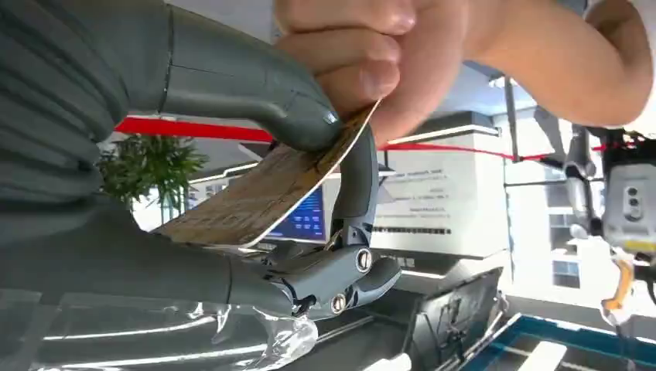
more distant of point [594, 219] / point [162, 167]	Point [162, 167].
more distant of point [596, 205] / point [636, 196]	Point [596, 205].
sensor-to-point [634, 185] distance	4.3 ft.
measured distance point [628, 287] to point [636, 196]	1.2 ft.
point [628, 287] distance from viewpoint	4.4 ft.
